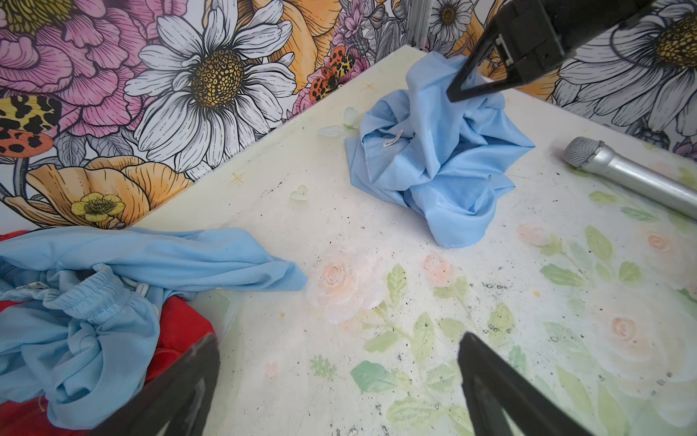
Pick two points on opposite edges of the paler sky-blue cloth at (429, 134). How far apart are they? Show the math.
True size ≈ 26.4 cm
Endpoints: (379, 100), (509, 190)
Size in pixels = sqrt((509 - 379)^2 + (190 - 100)^2) = 158 px
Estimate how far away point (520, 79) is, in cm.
22.0
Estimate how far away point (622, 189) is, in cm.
39.9
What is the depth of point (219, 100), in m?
0.45
